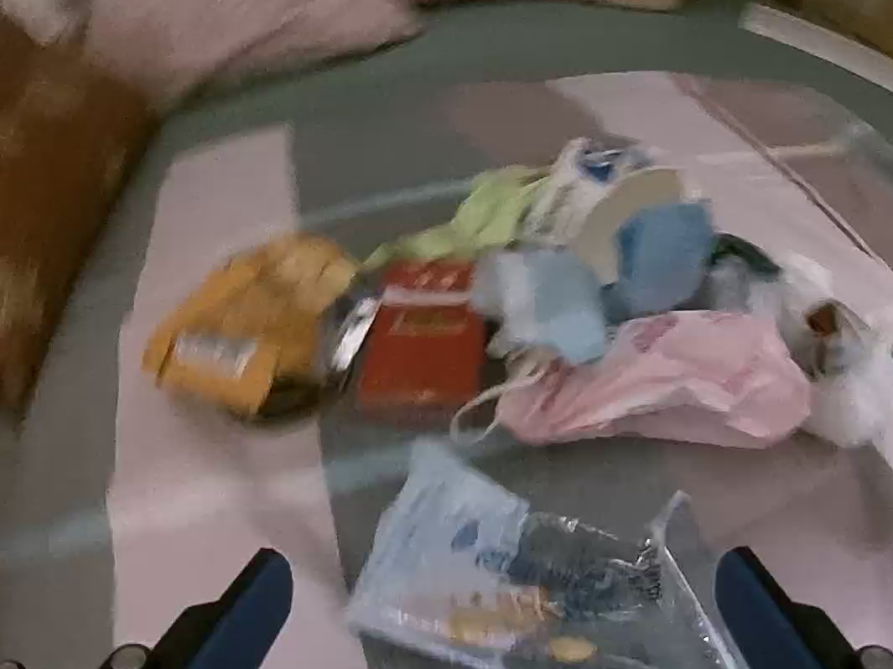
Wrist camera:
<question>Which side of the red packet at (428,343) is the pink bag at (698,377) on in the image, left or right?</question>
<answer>right</answer>
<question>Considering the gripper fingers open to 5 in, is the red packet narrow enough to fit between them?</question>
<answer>Yes.</answer>
